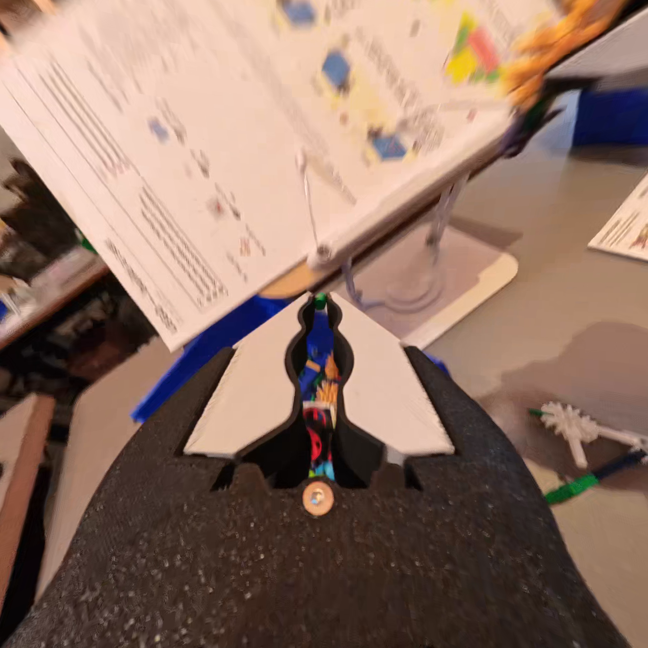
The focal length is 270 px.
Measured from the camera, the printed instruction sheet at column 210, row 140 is 230 mm away.
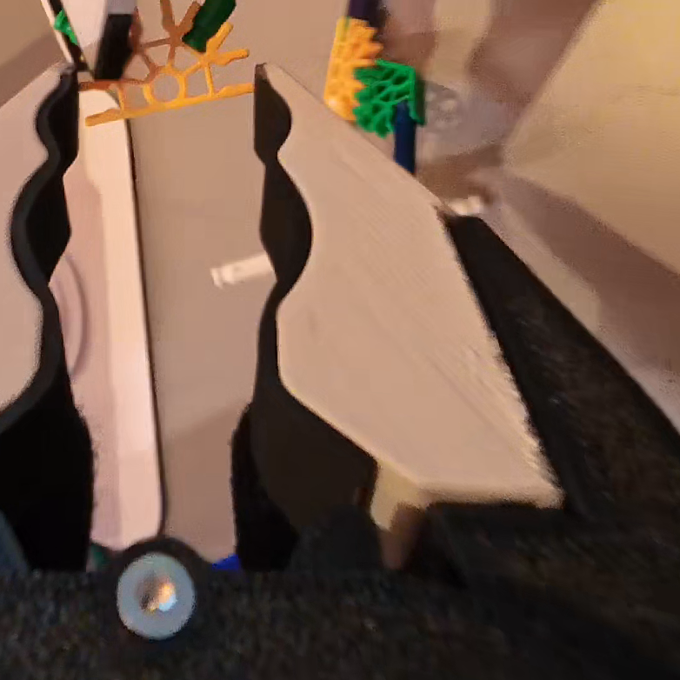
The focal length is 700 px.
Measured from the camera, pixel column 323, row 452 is 75 mm away.
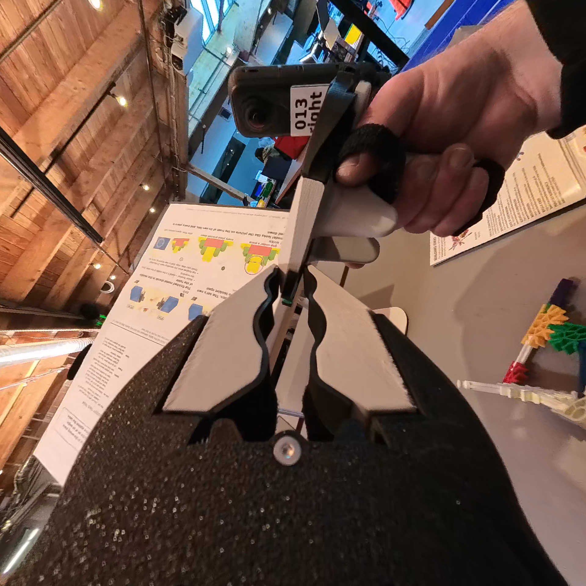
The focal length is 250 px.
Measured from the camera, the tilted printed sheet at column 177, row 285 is 376 mm away.
